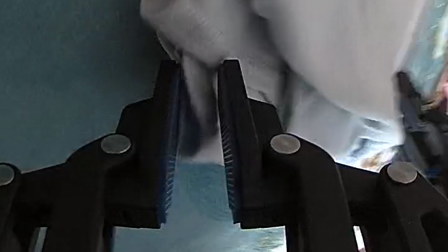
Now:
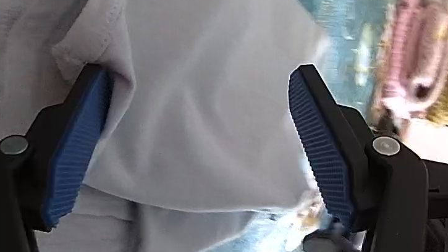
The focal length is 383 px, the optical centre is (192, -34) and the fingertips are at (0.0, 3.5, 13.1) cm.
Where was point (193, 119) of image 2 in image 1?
[352, 15]
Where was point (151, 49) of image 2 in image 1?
out of view
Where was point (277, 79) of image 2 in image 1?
[404, 9]
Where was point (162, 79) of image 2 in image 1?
out of view
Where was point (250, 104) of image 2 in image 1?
[386, 22]
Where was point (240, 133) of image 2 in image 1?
[377, 44]
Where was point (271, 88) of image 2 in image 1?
[399, 15]
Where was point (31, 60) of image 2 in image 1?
out of view
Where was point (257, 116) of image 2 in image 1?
[390, 31]
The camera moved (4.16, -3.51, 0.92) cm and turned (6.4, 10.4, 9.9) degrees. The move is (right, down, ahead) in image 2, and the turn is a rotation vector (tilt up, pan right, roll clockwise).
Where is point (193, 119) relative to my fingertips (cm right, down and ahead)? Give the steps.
In image 1: (352, 15)
Lens distortion: too large to triangulate
Depth by eye ≈ 15.6 cm
Right of the camera ≈ 0.1 cm
Down from the camera ≈ 6.6 cm
Offset = (right, down, depth) − fingertips = (0.1, 6.6, 15.6) − (0.0, 3.5, 13.1) = (0.1, 3.1, 2.5) cm
Between the fingers? no
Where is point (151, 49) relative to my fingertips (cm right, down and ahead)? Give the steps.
In image 1: out of view, so can't triangulate
Depth by eye ≈ 14.7 cm
Right of the camera = (x − centre x) × depth ÷ focal length = (151 − 192) × 14.7 ÷ 383 = -1.6 cm
Down from the camera = (y − centre y) × depth ÷ focal length = (49 − (-34)) × 14.7 ÷ 383 = 3.2 cm
Offset = (right, down, depth) − fingertips = (-1.6, 3.2, 14.7) − (0.0, 3.5, 13.1) = (-1.6, -0.3, 1.6) cm
Between the fingers? no
